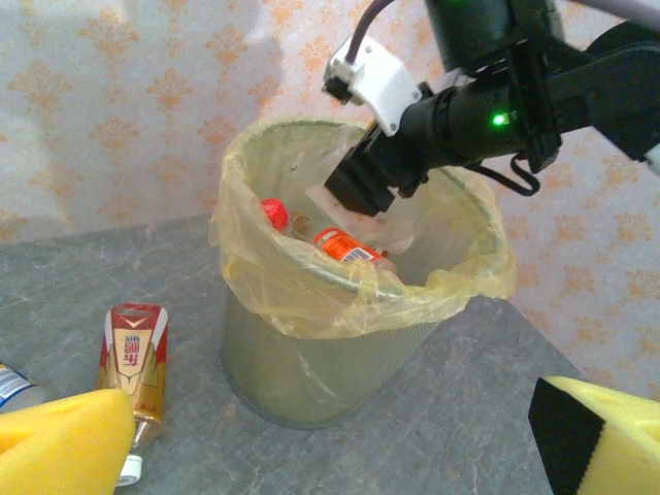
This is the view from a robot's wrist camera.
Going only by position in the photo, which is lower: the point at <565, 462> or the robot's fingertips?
the point at <565, 462>

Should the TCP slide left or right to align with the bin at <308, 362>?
left

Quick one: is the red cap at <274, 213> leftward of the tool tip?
yes

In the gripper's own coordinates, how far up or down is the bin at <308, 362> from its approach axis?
down: 18.7 cm

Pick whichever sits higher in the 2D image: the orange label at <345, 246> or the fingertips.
the orange label at <345, 246>

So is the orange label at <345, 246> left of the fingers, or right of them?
right

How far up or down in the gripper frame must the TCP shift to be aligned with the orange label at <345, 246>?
down: 10.8 cm

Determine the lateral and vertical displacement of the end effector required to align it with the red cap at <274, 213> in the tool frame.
left: 4.4 cm / down: 4.2 cm

